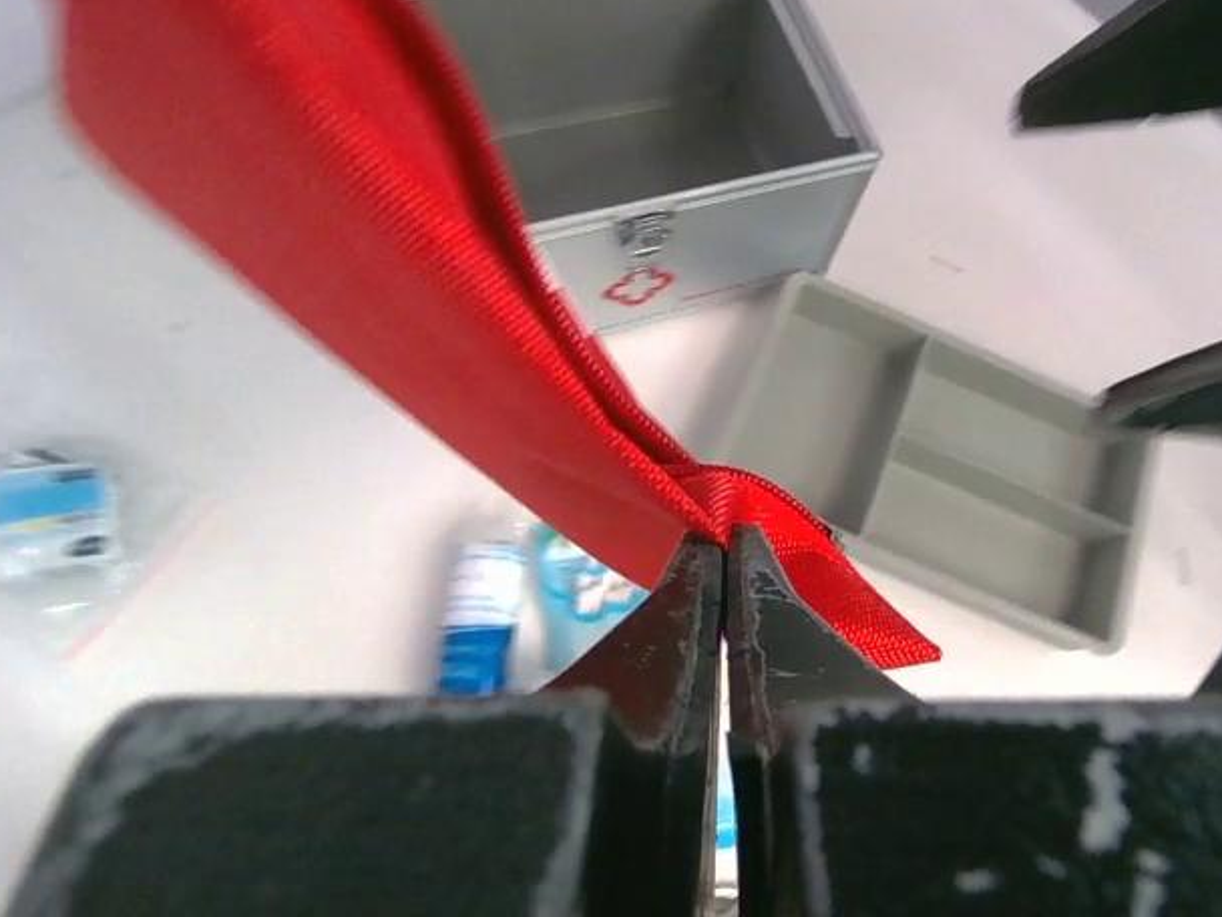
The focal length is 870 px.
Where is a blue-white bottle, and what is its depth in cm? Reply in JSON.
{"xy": [491, 576], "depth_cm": 41.0}
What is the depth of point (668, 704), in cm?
7.4
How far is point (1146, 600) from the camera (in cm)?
49.7
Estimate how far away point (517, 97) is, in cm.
51.7
